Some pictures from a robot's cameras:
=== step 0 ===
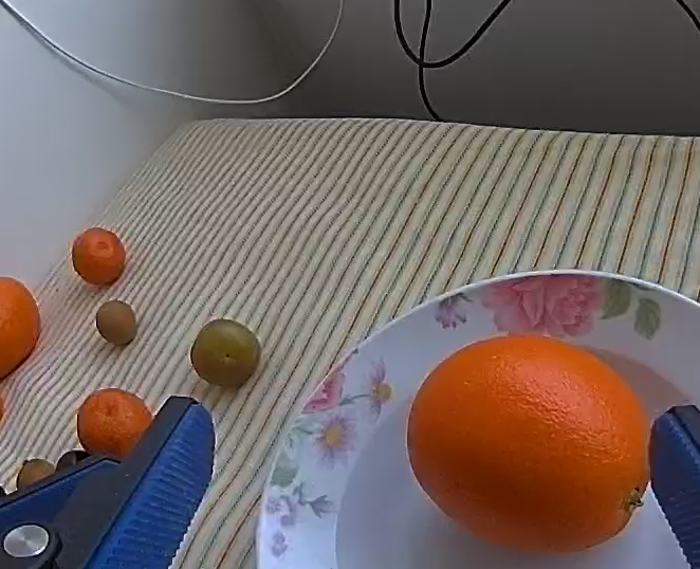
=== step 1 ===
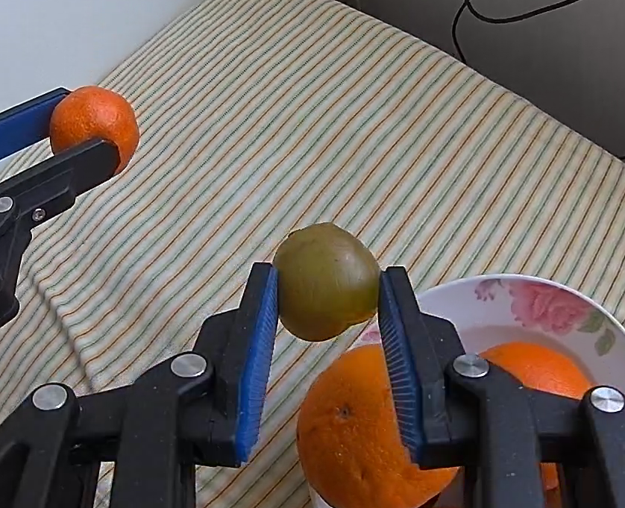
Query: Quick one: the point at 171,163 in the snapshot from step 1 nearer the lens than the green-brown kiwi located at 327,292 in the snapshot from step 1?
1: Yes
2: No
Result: 2
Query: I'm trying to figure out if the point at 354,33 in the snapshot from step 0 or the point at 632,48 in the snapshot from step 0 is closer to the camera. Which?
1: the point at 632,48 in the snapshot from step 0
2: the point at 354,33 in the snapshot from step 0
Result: 1
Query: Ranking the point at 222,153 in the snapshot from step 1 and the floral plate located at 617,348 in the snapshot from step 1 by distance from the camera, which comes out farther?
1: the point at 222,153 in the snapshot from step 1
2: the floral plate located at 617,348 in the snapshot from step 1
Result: 1
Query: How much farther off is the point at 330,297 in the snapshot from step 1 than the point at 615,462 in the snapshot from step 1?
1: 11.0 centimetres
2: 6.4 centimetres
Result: 2
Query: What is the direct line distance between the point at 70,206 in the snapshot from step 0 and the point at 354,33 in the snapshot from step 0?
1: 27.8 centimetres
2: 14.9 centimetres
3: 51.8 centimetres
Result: 1
